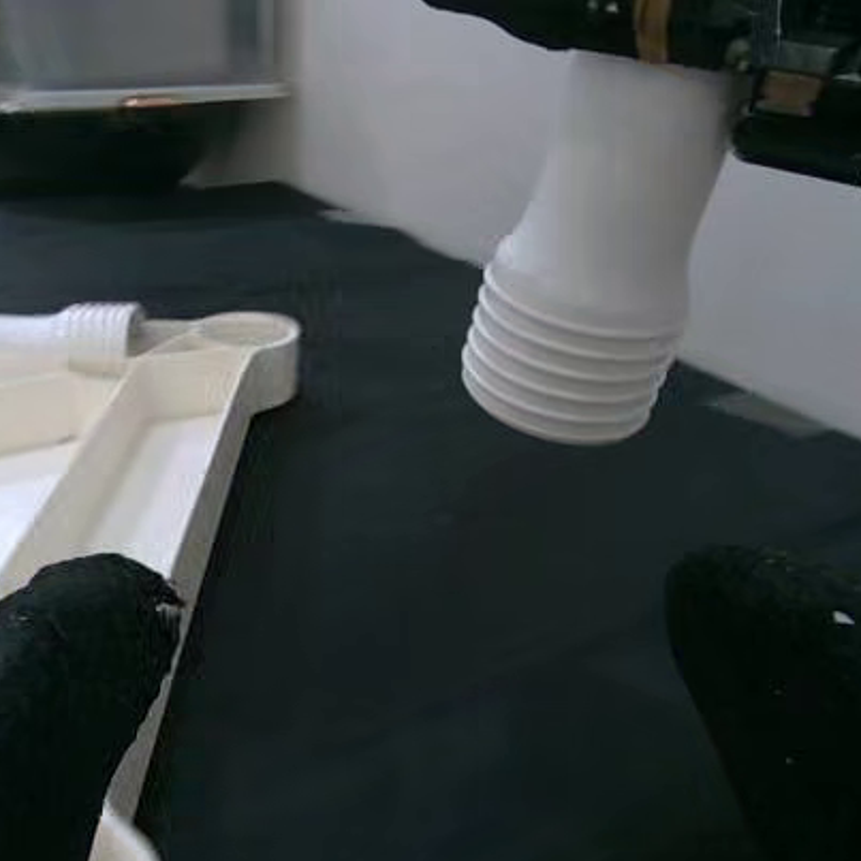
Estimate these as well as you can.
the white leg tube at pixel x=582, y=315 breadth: 4 cm
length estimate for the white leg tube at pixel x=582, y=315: 8 cm
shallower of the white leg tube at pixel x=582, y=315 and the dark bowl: The white leg tube
